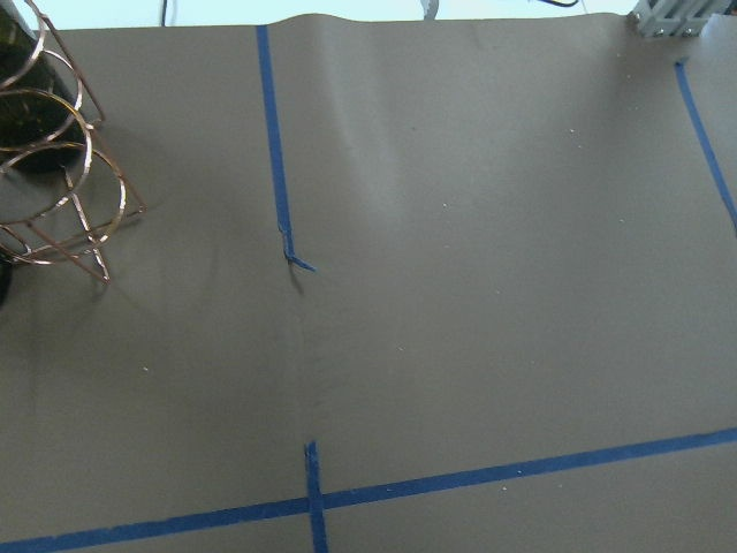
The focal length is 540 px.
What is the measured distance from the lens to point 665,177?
1.587ft

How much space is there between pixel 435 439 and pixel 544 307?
0.452 ft

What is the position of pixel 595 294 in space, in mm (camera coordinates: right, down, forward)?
(185, 12, 438)

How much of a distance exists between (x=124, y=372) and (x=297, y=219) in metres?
0.168

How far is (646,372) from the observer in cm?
42.2

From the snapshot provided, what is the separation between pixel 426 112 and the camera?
47.4 centimetres

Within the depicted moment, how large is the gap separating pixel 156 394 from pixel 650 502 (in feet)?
1.191

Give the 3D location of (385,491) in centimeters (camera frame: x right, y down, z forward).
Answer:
(1.1, 14.6, 37.0)

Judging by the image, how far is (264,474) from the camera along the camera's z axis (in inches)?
14.32

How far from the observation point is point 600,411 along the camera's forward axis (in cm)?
40.7

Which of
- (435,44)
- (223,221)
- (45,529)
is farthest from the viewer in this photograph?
(435,44)

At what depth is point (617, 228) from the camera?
461mm

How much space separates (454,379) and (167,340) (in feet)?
0.693

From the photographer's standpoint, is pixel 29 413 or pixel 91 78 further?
pixel 91 78

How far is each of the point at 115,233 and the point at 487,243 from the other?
0.955 ft

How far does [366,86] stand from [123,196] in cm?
22.4

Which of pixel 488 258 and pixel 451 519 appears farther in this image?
pixel 488 258

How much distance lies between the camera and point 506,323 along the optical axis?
0.420m

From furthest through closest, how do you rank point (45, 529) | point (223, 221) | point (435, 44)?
point (435, 44) > point (223, 221) > point (45, 529)

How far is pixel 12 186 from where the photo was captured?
406 millimetres

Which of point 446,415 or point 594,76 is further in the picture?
point 594,76

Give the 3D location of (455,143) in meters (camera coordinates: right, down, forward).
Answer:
(0.075, -0.119, 0.467)

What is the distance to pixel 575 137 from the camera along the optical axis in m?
0.485
